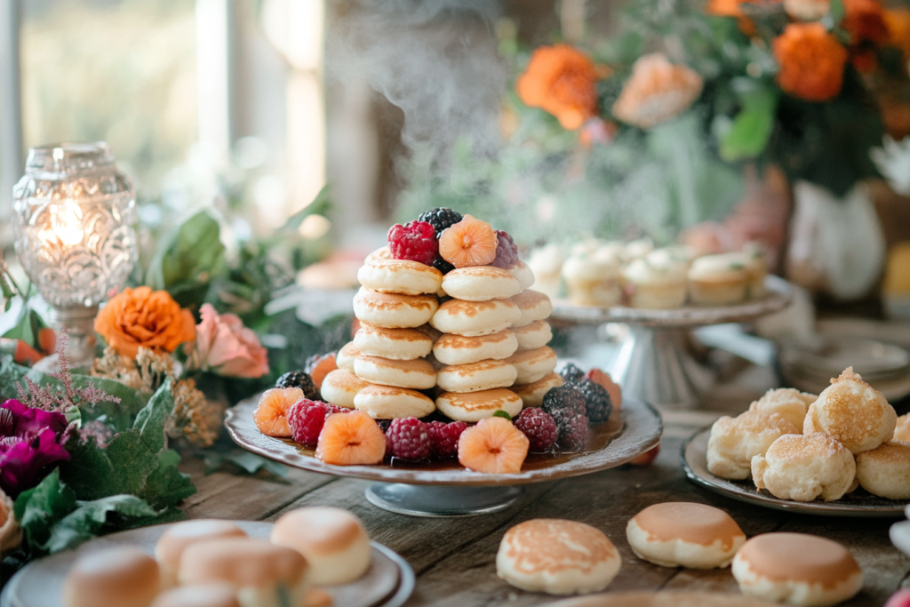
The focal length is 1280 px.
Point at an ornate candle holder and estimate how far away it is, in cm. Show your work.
Location: (75, 235)
Edge pixels: (69, 144), (82, 366)
Size in pixels = √((82 − 69)² + (366 − 144)²) = 222 px
Real size ≈ 14.1 cm
Distance from the camera = focal length × real size ÷ size in pixels = 1280 × 14.1 ÷ 222 = 81.3 cm
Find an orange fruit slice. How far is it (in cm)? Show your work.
Location: (493, 447)
Edge pixels: (458, 447), (529, 445)
Size in pixels = √((529 − 458)² + (447 − 445)²) = 71 px
Real size ≈ 3.8 cm
Distance from the camera = focal length × real size ÷ size in pixels = 1280 × 3.8 ÷ 71 = 68.5 cm
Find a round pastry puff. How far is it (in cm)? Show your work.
Location: (684, 535)
Edge pixels: (626, 531), (745, 540)
Size in pixels = √((745 − 626)² + (540 − 531)²) = 119 px
Real size ≈ 6.1 cm
Distance from the camera = focal length × real size ÷ size in pixels = 1280 × 6.1 ÷ 119 = 65.6 cm
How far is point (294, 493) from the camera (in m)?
0.768
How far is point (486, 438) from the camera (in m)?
0.685
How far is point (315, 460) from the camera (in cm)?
68.6
